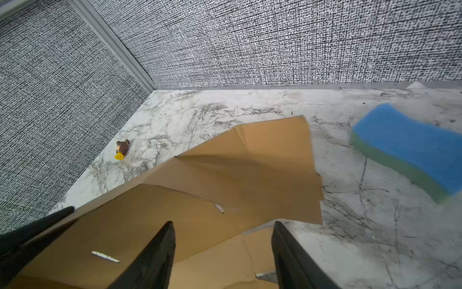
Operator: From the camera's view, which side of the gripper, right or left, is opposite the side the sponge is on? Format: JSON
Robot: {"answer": "left"}
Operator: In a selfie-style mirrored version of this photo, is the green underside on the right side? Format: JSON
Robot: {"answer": "no"}
